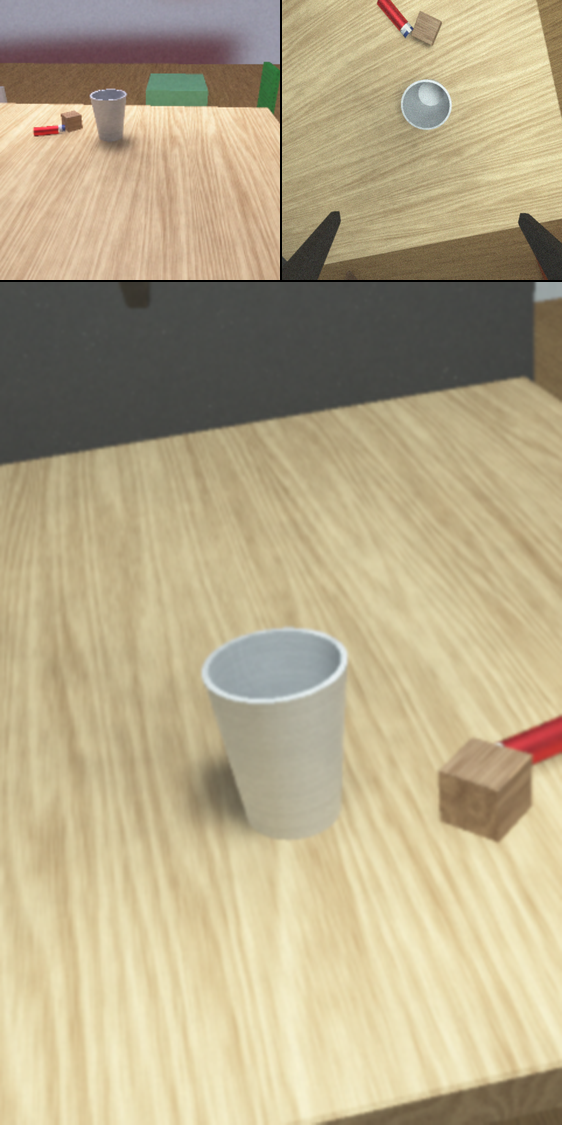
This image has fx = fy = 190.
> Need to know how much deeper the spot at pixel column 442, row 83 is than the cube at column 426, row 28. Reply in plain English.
Along the optical axis, the spot at pixel column 442, row 83 is offset behind the cube at column 426, row 28 by 3 inches.
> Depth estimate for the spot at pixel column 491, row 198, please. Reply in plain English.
Judging by eye, the spot at pixel column 491, row 198 is 19 inches from the camera.
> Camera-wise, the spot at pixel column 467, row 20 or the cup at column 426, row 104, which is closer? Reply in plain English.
Comparing the spot at pixel column 467, row 20 with the cup at column 426, row 104, the nearer to the camera is the spot at pixel column 467, row 20.
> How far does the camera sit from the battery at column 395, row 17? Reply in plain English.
Seen from the camera, the battery at column 395, row 17 lies at a depth of 13 inches.
